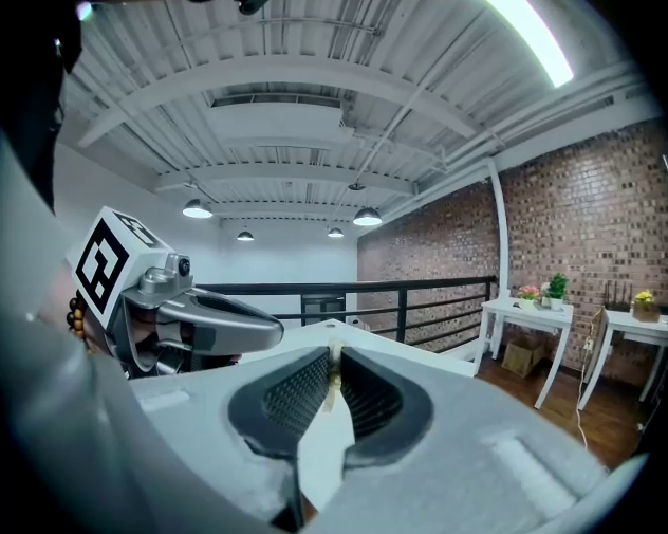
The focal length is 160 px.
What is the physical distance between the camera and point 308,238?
19.751ft

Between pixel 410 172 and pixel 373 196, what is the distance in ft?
4.337

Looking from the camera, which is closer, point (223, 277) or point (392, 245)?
point (392, 245)

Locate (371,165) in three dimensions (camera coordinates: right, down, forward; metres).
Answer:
(0.705, -1.925, 2.715)

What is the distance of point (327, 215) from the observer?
15.682 ft

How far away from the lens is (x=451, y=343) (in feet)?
7.308

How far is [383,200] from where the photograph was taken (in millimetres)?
4293

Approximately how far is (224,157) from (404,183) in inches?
140.38

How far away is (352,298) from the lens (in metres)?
6.969

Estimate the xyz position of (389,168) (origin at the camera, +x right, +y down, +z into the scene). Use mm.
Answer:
(1073, -1918, 2758)

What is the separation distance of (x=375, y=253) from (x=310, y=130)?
13.932 ft

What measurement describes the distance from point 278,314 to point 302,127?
193.6cm

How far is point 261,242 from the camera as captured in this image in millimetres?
5675

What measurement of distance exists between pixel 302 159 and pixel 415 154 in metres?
1.928

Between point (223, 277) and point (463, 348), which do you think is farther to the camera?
point (223, 277)

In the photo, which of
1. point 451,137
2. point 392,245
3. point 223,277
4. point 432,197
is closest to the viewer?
point 451,137

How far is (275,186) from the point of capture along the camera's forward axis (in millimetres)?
3552

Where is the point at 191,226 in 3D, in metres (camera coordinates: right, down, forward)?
(-4.563, -1.311, 4.112)

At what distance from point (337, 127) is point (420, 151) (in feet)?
4.066

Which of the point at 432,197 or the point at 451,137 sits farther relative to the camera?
the point at 432,197

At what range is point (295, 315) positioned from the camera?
1108 millimetres

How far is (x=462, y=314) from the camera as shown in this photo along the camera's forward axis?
4.765ft

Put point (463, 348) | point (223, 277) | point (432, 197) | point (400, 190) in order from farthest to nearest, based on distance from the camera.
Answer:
point (223, 277) > point (400, 190) > point (432, 197) > point (463, 348)
